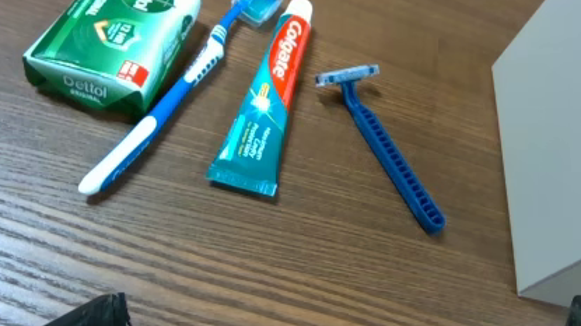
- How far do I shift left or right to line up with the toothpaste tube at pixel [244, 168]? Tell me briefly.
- Probably 5.2 cm left.
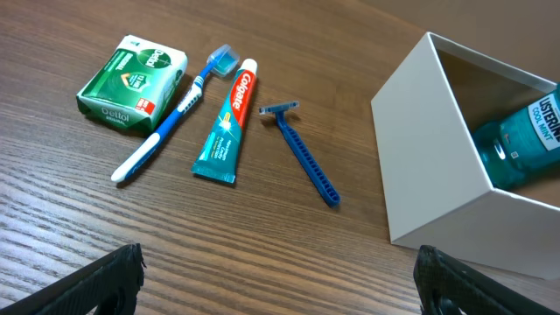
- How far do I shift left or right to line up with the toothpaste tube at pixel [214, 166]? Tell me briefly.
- Probably 5.2 cm left.
